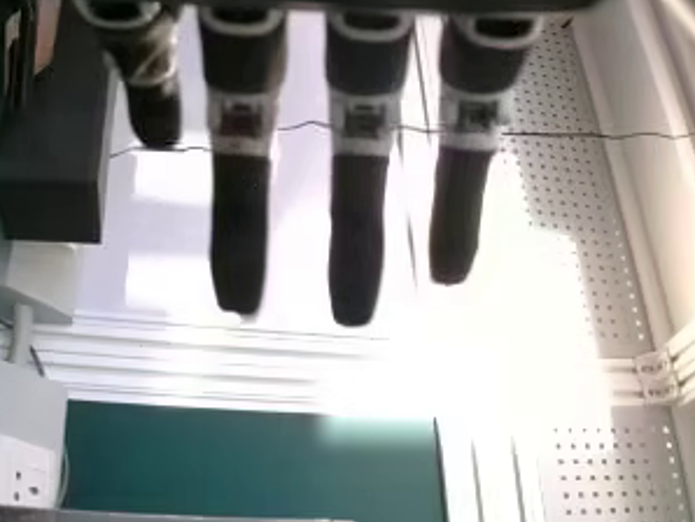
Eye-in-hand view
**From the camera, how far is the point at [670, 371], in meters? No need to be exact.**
1.25 metres

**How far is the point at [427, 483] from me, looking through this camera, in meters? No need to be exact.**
1.11 metres

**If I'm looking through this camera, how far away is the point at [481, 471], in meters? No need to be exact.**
1.11 metres

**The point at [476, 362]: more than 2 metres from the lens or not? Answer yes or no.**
No

